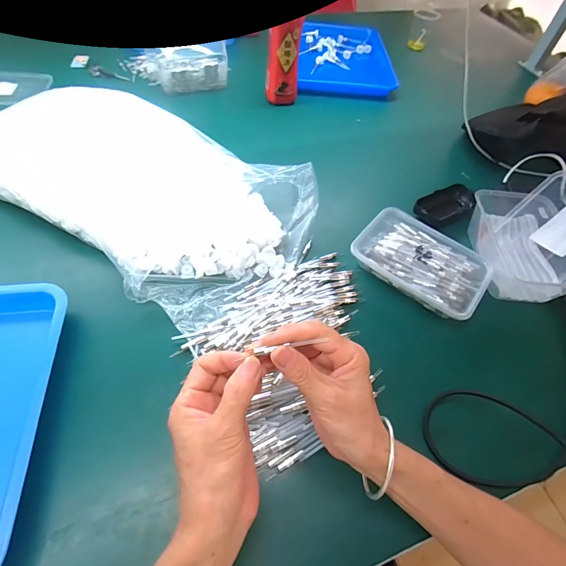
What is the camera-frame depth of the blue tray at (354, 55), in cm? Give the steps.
Edge pixels: (297, 79), (398, 79)
Real span across the line of sight ≈ 25.7 cm
Apparent span = 398 − 297 = 101 px
Focal length ≈ 340 px
Depth = focal length × real span ÷ apparent span = 340 × 25.7 ÷ 101 = 86.5 cm
